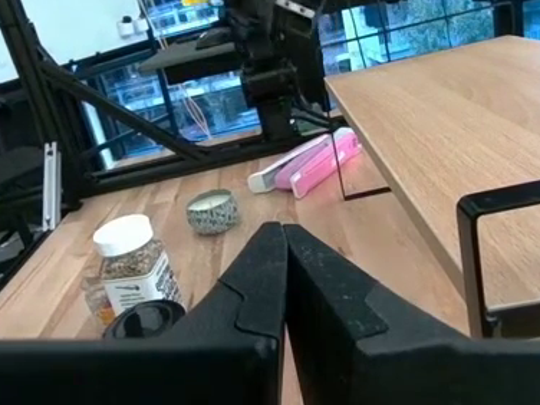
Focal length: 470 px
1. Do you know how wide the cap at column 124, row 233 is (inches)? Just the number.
1.7
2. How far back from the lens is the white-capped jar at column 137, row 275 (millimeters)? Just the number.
348
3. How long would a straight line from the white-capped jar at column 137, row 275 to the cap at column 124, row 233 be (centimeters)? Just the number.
3.3
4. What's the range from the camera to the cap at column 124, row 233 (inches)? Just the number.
13.9
